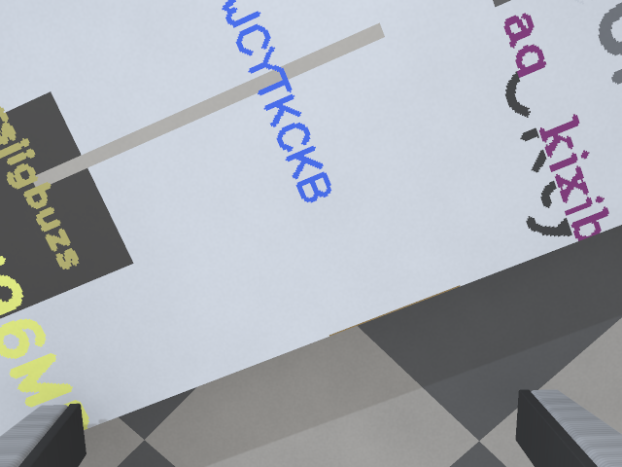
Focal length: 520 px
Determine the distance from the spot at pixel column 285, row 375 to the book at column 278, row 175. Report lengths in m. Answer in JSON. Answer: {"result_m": 0.051}
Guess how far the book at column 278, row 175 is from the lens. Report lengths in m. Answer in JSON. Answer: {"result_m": 0.108}
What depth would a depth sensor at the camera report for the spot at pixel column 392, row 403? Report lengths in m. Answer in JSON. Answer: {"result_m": 0.129}
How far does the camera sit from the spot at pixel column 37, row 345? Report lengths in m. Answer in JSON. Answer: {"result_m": 0.117}
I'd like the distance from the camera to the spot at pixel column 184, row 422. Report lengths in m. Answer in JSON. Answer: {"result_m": 0.132}
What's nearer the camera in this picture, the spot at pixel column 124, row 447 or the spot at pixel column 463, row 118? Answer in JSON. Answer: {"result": "spot at pixel column 463, row 118"}
